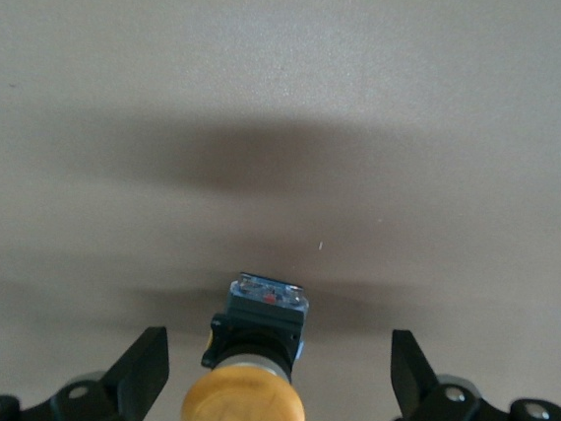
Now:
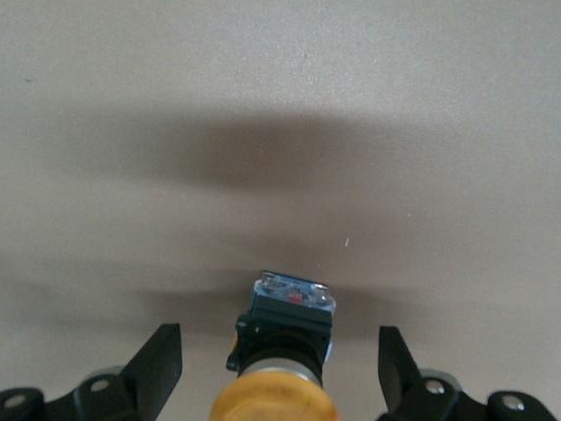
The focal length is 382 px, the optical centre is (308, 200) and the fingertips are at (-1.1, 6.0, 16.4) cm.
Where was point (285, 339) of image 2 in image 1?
[257, 337]
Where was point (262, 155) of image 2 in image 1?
[240, 160]
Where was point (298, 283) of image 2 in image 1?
[274, 284]
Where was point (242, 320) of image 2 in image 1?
[217, 319]
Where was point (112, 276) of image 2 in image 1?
[93, 275]
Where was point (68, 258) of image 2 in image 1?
[49, 258]
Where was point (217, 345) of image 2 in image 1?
[195, 343]
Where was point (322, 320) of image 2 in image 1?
[294, 320]
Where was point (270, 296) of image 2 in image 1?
[245, 296]
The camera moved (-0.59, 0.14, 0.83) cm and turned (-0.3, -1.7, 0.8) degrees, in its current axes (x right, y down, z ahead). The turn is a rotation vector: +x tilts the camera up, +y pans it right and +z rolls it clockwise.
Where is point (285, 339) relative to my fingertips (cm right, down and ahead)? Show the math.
Same point in image 1: (257, 337)
Lens distortion: small
Without the rotation = (257, 337) rotated by (0.3, 1.7, -0.8) degrees = (270, 335)
Parallax in x = 270 - 285 = -15 px
Pixels from centre = 270 - 308 = -38 px
Depth = (focal length * move right - pixels from centre * move ahead) / parallax = (382 * (-0.59) - (-38) * 0.83) / (-15) = (-225.38 - (-31.54)) / (-15) = -193.84 / (-15) = 12.9 cm
Right of the camera = (x - centre x) * depth / focal length = (285 - 308) * 12.9 / 382 = -0.8 cm
Down from the camera = (y - centre y) * depth / focal length = (339 - 200) * 12.9 / 382 = 4.7 cm
Offset = (right, down, depth) - fingertips = (-0.8, 4.7, 12.9) - (-1.1, 6.0, 16.4) = (0.3, -1.3, -3.5) cm
Between the fingers? maybe
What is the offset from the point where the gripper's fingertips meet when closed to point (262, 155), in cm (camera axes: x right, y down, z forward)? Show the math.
Same point in image 1: (240, 160)
Lens distortion: small
Without the rotation = (240, 160) rotated by (0.3, 1.7, -0.8) degrees = (251, 159)
Parallax in x = 251 - 262 = -11 px
Pixels from centre = 251 - 308 = -57 px
Depth = (focal length * move right - pixels from centre * move ahead) / parallax = (382 * (-0.59) - (-57) * 0.83) / (-11) = (-225.38 - (-47.31)) / (-11) = -178.07 / (-11) = 16.2 cm
Right of the camera = (x - centre x) * depth / focal length = (262 - 308) * 16.2 / 382 = -2.0 cm
Down from the camera = (y - centre y) * depth / focal length = (155 - 200) * 16.2 / 382 = -1.9 cm
Offset = (right, down, depth) - fingertips = (-2.0, -1.9, 16.2) - (-1.1, 6.0, 16.4) = (-0.9, -7.9, -0.2) cm
Between the fingers? no
